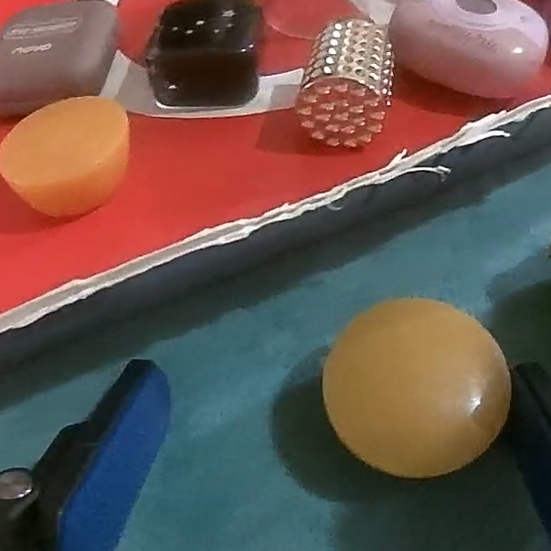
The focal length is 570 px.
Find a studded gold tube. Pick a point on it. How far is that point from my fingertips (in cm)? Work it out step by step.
Where the fingertips would meet: pixel (330, 371), depth ≈ 13.1 cm
Studded gold tube: pixel (344, 79), depth ≈ 13.9 cm
Forward = object depth − fingertip depth = 13.9 − 13.1 = 0.8 cm
Right of the fingertips ≈ 0.3 cm
Down from the fingertips ≈ -7.1 cm
Straight-line distance = √(forward² + right² + down²) = √(0.8² + 0.3² + (-7.1)²) = 7.2 cm
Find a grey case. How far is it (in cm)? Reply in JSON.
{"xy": [47, 58], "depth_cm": 15.6}
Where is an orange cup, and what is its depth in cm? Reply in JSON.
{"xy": [64, 153], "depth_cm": 12.9}
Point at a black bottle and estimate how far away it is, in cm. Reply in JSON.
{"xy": [205, 47], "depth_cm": 15.4}
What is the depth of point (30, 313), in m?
0.083
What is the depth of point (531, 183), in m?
0.155
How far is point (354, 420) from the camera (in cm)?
10.0
